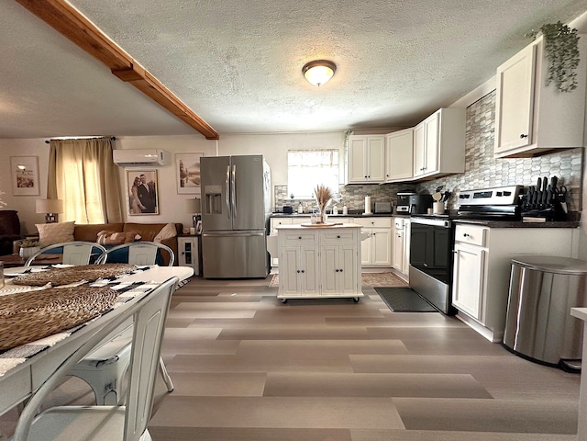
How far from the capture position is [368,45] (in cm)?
215

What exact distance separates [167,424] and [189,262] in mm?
3091

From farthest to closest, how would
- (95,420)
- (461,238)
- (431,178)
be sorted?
(431,178) → (461,238) → (95,420)

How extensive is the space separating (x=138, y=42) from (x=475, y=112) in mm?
3628

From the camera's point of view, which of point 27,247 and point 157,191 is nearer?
point 27,247

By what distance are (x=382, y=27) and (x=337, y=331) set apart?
2.52 metres

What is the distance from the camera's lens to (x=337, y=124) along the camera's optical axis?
4.23 meters

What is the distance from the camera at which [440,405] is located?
138cm

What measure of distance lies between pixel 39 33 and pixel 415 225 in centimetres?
401

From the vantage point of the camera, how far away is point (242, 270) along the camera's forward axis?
383cm

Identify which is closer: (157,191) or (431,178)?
(431,178)

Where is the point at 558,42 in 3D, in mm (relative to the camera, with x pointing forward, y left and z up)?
(1752, -1875, 1257)

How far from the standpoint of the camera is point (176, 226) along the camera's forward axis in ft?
14.8

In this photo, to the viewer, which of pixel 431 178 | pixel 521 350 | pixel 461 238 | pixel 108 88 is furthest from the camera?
pixel 431 178

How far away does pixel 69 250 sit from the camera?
176 centimetres

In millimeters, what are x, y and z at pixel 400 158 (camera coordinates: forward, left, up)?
(4008, -1732, 1003)

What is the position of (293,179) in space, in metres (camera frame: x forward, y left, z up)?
(4.71, -0.01, 0.78)

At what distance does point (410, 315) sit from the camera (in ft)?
8.11

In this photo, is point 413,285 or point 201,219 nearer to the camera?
point 413,285

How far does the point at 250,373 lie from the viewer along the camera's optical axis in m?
1.66

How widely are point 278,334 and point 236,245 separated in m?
1.95

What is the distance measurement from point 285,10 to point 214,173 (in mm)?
2471

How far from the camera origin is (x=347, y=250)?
8.88ft
